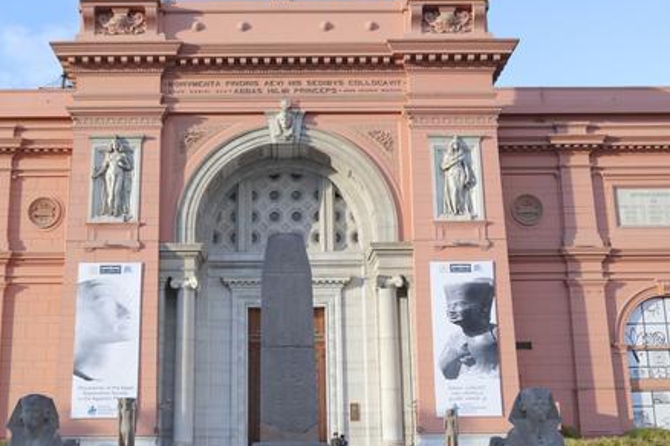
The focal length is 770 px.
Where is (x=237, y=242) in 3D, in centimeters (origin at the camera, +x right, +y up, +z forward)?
(-337, -66, 2654)

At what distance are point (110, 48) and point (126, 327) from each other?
897 centimetres

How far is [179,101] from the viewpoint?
991 inches

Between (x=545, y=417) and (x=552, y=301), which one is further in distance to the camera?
(x=552, y=301)

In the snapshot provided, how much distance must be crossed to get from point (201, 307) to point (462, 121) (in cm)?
1042

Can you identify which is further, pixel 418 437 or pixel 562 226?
pixel 562 226

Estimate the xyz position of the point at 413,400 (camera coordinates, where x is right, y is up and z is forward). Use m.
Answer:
(2.34, -5.34, 23.26)

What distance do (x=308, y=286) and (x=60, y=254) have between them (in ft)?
61.2

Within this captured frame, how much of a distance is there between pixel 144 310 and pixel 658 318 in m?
16.8

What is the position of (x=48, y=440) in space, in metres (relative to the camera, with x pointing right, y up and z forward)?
(-3.35, -2.54, 8.77)

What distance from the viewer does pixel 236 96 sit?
997 inches

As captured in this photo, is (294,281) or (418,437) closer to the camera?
(294,281)

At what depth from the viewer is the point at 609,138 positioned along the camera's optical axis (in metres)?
27.9

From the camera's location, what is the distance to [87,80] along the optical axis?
24.7m

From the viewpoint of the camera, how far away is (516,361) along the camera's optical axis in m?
23.5

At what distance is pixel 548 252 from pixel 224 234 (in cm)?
1102

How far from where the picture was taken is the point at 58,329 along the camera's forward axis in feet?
80.8

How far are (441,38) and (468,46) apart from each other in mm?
914

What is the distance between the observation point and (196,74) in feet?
83.5

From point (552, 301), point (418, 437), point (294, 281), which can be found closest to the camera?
point (294, 281)

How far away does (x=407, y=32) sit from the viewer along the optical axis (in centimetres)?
2597

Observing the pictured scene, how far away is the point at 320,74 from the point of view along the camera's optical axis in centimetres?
2579

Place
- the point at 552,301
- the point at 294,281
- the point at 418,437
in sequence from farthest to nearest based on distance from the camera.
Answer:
the point at 552,301 > the point at 418,437 > the point at 294,281
